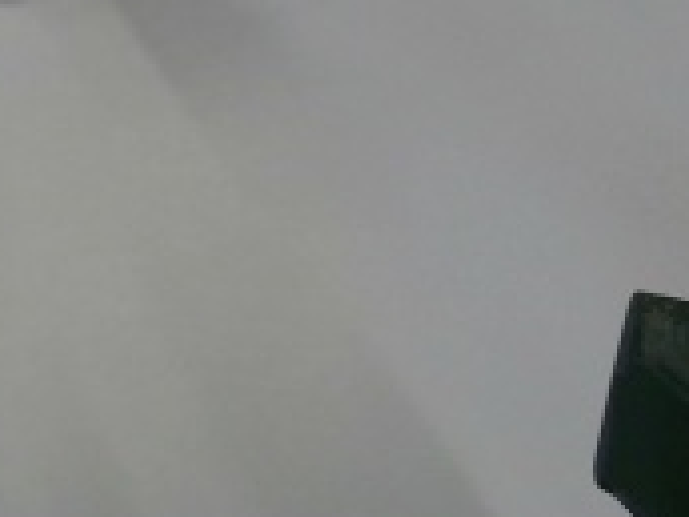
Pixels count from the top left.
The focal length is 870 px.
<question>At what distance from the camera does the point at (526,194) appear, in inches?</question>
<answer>13.3 inches</answer>
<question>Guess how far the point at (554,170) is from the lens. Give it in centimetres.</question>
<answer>35.0 centimetres</answer>
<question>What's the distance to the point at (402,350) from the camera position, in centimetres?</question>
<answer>28.2 centimetres</answer>
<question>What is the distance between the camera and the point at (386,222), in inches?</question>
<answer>12.4 inches</answer>
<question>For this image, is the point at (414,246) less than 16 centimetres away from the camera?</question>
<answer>no</answer>
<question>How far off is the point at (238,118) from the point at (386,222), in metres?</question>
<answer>0.072 metres</answer>
